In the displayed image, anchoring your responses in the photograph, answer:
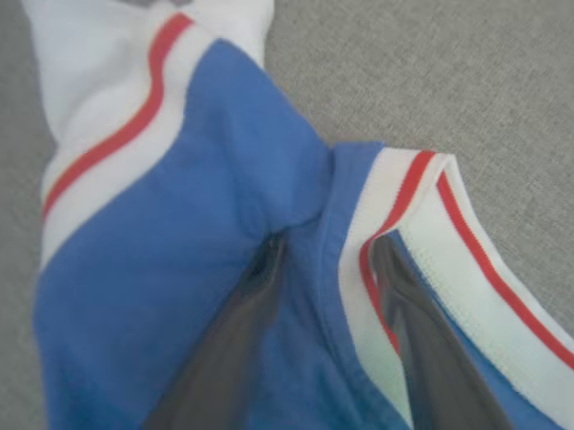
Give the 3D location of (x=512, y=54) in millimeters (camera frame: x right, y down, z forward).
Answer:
(82, -59, 97)

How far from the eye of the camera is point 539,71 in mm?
96

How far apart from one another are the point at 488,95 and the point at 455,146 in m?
0.023

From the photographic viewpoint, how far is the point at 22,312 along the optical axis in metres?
0.098

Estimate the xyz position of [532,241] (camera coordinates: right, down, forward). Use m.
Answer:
(0.082, 0.009, 0.090)

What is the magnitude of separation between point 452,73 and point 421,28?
19mm

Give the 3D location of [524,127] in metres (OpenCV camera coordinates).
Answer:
(0.083, -0.031, 0.094)

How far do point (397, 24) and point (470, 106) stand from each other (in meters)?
0.038

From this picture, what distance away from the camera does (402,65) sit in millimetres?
96

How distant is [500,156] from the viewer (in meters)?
0.093

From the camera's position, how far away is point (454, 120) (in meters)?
0.094

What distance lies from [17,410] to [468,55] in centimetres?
19.0

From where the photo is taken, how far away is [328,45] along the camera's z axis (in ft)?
0.320

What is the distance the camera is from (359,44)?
9.7cm

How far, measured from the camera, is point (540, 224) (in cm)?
9.0

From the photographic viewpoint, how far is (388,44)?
0.097m

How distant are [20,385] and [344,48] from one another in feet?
0.493
